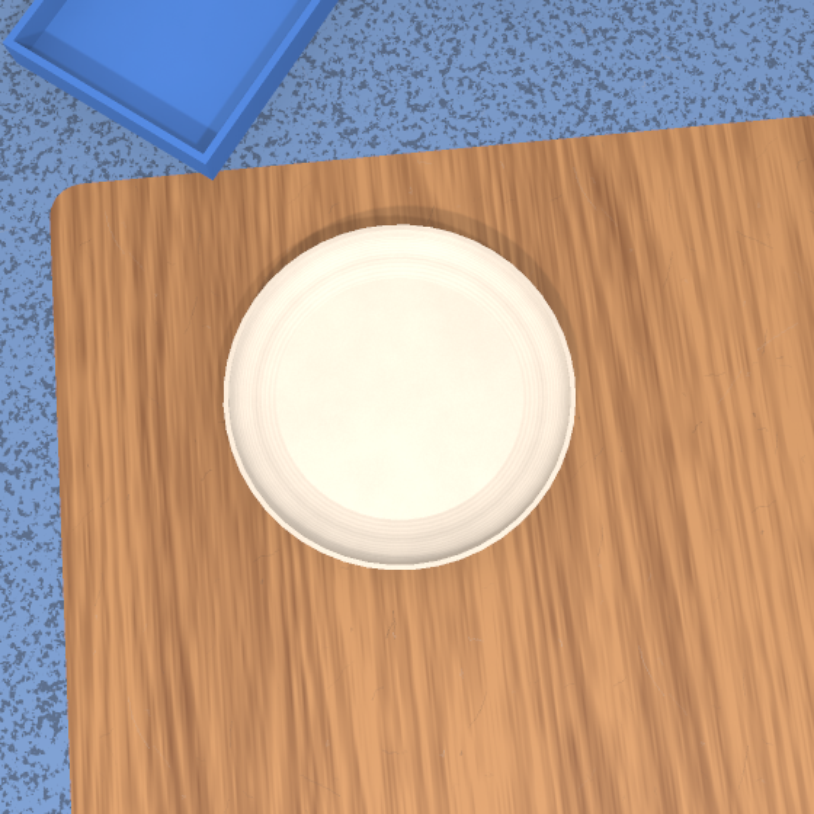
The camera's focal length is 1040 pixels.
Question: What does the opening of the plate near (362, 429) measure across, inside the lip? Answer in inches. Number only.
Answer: 5.4

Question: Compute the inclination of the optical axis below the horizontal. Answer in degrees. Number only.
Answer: 79

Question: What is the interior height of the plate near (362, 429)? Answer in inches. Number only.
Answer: 0.3

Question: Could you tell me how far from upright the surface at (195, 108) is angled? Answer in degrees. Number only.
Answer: 90

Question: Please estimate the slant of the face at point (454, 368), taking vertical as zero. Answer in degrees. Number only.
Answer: 90

